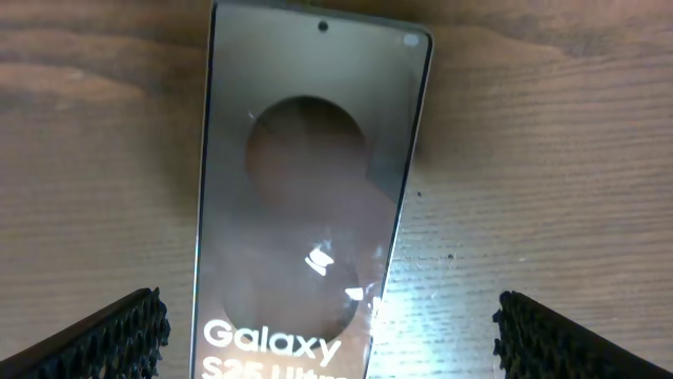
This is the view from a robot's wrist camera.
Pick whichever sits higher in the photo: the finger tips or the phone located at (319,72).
The phone located at (319,72) is higher in the photo.

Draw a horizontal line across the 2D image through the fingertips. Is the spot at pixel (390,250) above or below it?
The spot at pixel (390,250) appears above the fingertips in the 2D image.

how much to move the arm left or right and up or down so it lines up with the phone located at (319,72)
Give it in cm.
Translate 0.6 centimetres to the left and 5.7 centimetres up.

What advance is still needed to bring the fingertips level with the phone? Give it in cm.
Approx. 5.2 centimetres.

